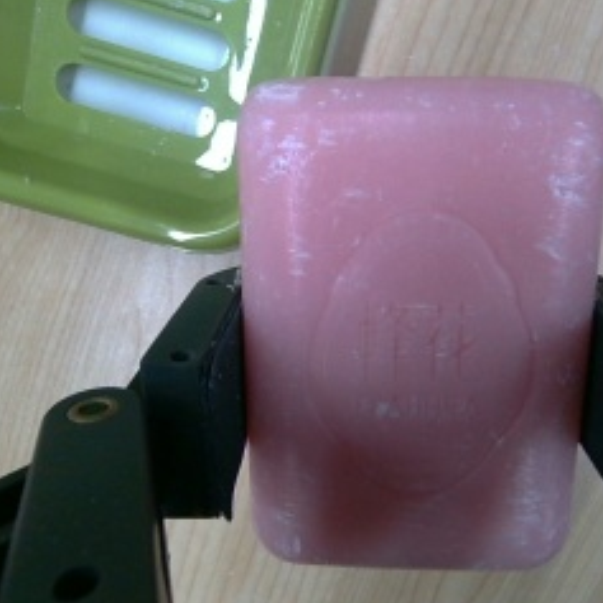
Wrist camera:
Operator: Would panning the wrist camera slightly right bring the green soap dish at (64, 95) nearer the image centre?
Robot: no
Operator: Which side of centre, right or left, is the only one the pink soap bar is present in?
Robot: right
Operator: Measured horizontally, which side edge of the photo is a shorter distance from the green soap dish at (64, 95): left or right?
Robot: left
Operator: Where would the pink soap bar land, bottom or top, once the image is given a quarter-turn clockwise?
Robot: bottom
